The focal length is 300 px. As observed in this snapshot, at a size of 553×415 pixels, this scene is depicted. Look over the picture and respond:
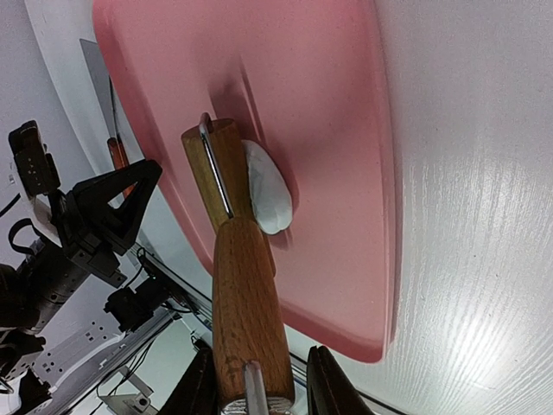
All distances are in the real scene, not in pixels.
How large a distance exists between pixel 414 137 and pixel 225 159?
0.09 metres

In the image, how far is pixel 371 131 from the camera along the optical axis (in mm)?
100

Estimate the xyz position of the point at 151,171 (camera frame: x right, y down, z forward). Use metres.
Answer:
(-0.104, -0.032, 0.248)

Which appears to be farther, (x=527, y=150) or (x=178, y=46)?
(x=178, y=46)

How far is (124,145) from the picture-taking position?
28.5 cm

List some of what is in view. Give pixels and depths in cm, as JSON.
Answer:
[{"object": "dough", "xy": [266, 194], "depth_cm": 14.7}]

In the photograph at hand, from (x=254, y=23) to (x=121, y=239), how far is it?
0.692 ft

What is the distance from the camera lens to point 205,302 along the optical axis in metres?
0.48

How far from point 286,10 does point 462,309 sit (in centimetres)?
15.1

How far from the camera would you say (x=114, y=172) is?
9.14 inches

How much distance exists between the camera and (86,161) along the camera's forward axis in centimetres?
58.0

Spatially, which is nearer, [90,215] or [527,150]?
[527,150]

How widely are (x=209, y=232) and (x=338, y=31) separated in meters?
0.21

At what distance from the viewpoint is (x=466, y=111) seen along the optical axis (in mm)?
73

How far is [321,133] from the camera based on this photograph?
116 mm

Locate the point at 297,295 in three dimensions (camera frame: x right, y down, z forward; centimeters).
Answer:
(2.2, 6.8, 22.6)

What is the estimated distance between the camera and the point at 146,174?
0.806 ft

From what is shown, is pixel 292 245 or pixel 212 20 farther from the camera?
pixel 292 245
